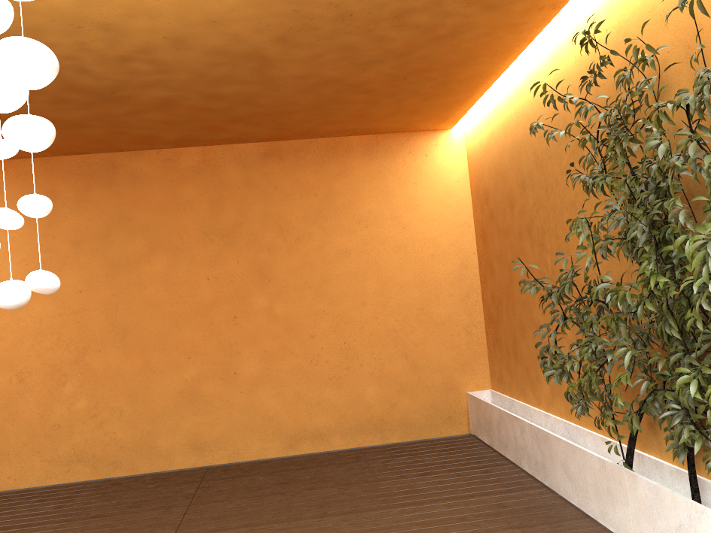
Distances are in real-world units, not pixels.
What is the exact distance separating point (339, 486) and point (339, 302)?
75.5 inches

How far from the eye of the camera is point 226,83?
470 cm

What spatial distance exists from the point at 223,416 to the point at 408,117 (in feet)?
10.7

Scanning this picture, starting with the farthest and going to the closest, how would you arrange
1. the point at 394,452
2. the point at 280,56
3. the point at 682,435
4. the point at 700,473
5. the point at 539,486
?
the point at 394,452, the point at 539,486, the point at 280,56, the point at 700,473, the point at 682,435

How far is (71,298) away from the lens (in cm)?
618

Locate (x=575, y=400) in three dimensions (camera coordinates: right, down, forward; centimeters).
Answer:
(118, 72, 356)

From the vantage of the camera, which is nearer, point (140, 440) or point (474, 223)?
point (140, 440)

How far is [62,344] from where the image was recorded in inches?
242

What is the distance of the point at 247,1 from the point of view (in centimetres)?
348

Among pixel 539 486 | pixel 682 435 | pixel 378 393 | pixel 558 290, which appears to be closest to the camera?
pixel 682 435

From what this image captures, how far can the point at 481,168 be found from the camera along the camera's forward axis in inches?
243

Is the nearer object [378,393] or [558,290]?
[558,290]

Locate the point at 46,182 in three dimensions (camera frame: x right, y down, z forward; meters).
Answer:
(-2.87, -0.78, 6.22)

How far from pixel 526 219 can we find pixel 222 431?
3.37m

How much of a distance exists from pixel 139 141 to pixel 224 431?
277 centimetres

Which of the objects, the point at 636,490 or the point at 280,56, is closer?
the point at 636,490

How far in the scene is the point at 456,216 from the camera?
659cm

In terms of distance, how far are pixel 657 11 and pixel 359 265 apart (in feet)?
12.3

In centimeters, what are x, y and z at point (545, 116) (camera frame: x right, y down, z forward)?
(132, -105, 463)

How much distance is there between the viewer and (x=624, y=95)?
357 cm

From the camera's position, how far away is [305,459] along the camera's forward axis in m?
6.02

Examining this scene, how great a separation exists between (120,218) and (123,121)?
1207 mm

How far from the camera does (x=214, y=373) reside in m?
6.27
